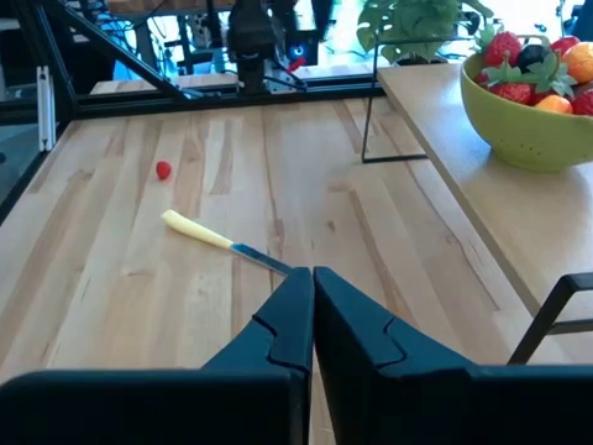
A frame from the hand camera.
How far laterally do the gripper fingers have to travel to be aligned with the green bowl at (549, 129)? (Unit: cm)
Answer:
My estimate is 17.6 cm to the right.
If we only count the gripper's forward direction, how far is the green bowl at (549, 129) from the fingertips? (Unit: cm)
Answer:
Still 18.7 cm.
Up or down, and how much, to bring the fingers in line with the green bowl at (549, 129) in the wrist camera picture? (Unit: cm)
Answer:
You need 1.8 cm up.
